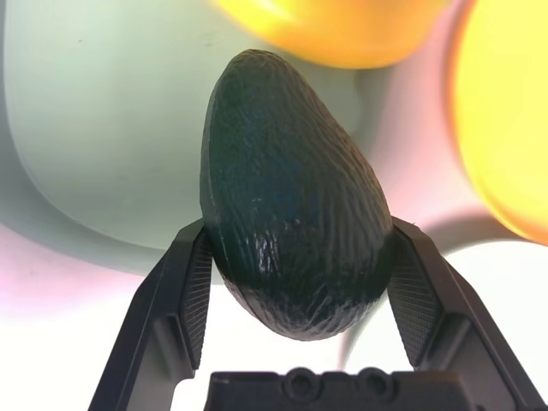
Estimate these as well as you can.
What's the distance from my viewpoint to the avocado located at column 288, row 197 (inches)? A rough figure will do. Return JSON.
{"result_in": 4}
